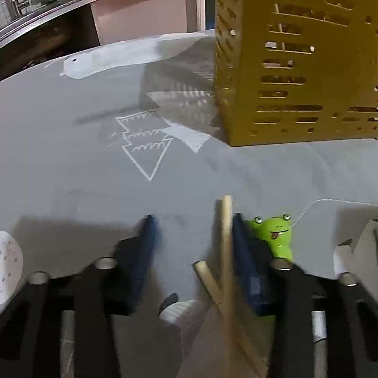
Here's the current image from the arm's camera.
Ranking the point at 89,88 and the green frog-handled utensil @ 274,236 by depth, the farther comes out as the point at 89,88.
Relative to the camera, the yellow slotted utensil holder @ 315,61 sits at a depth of 0.100 meters.
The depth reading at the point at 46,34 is 0.607 meters.
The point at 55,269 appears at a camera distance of 0.114 meters.
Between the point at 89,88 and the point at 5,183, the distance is 0.121 meters.
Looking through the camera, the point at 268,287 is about 0.074 meters away.
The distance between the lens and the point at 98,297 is 0.064 meters.
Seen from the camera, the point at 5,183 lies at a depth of 0.144 meters.
